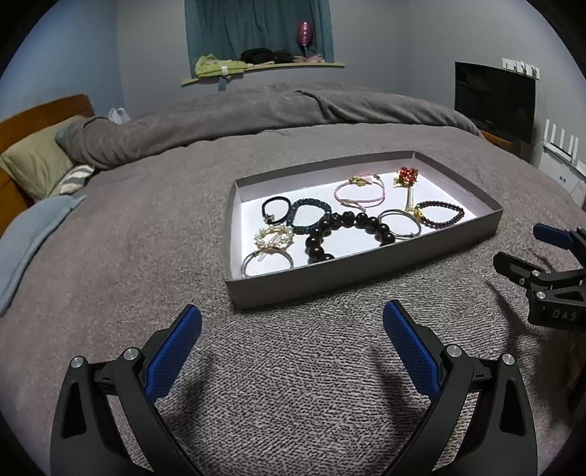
Query: If you measured from the camera, would the spot at (328, 382) or the spot at (415, 287) be closer? Use a full sentence.
Result: Of the spot at (328, 382) and the spot at (415, 287), the one in front from the camera's view is the spot at (328, 382).
Query: If you measured from the camera, would the spot at (108, 234) or the spot at (279, 341) be closer? Use a full sentence.
Result: Of the spot at (108, 234) and the spot at (279, 341), the one in front from the camera's view is the spot at (279, 341).
Query: If you measured from the camera, would the spot at (281, 296) or the spot at (127, 131) be closer? Use a full sentence.
Result: Of the spot at (281, 296) and the spot at (127, 131), the one in front from the camera's view is the spot at (281, 296).
Query: Estimate depth: the spot at (472, 296). Use a full sentence.
Result: The spot at (472, 296) appears at a camera distance of 138 millimeters.
Query: What is the true 3D distance from the spot at (127, 131) to the spot at (328, 382)? Use a full sentence.
Result: The segment joining the spot at (127, 131) and the spot at (328, 382) has a length of 1051 millimeters.
